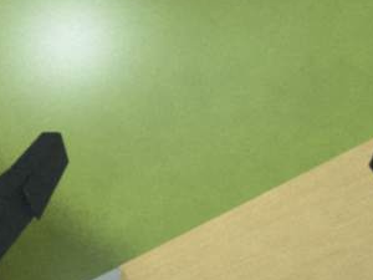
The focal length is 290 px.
For my depth test, please say which of the surface at [319, 67] and the surface at [6, 162] is the farther object. Answer: The surface at [6, 162].
distance from camera to the surface at [100, 172]? Answer: Approx. 0.264 m.
How far back from the lens is the surface at [215, 265]? Answer: Approx. 1.580 m.
Is the distance from the camera to the surface at [203, 90] greater than the distance to the surface at [74, 214]? Answer: Nope.
From where this photo was taken, how far away is the surface at [45, 259]? Answer: Approx. 0.350 m.
